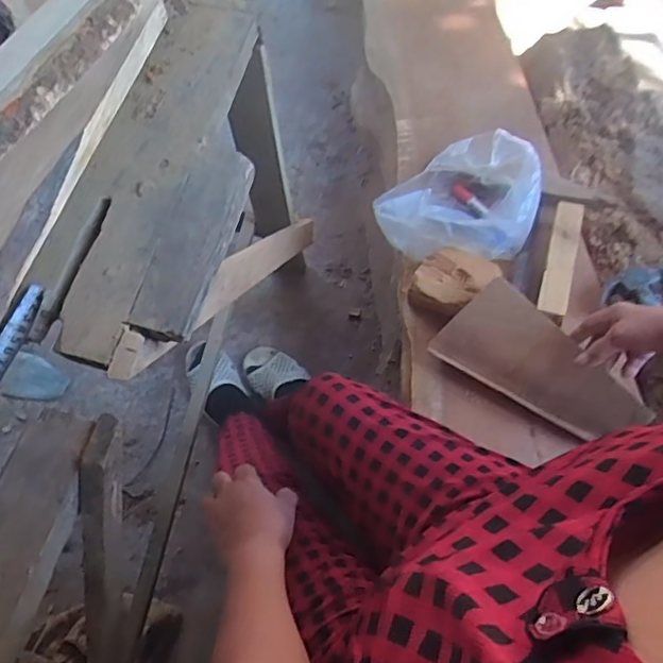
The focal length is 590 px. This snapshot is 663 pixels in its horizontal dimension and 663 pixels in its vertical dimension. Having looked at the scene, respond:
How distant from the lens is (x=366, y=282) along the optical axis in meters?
1.237

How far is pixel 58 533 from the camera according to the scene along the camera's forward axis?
16.79 inches

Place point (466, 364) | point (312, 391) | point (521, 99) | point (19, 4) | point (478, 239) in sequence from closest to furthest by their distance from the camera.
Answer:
point (19, 4)
point (312, 391)
point (466, 364)
point (478, 239)
point (521, 99)

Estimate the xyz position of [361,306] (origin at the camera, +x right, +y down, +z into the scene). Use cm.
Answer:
(6.2, -5.1, 121.3)

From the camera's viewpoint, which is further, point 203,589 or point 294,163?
point 294,163

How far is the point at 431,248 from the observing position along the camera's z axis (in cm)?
86.1

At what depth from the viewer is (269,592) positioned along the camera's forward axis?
1.477ft

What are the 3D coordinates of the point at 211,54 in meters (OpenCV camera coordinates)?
(-0.125, -0.290, 0.621)

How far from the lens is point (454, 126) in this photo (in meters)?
1.104

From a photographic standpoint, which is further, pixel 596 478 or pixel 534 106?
pixel 534 106

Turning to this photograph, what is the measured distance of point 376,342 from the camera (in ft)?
3.778

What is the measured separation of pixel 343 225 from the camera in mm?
1301

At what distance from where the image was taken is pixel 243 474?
604mm

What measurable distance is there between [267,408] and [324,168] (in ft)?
2.252

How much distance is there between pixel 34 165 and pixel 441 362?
1.703 feet

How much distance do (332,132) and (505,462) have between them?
1117 millimetres

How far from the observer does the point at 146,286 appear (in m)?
0.502

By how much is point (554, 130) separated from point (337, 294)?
1.710 ft

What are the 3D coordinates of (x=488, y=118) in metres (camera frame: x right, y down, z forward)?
(0.296, -0.403, 1.121)

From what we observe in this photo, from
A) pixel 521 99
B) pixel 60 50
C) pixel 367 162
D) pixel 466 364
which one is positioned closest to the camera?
pixel 60 50

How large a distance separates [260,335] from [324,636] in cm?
73.4

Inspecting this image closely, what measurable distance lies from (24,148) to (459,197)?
27.16 inches

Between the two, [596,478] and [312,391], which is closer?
[596,478]
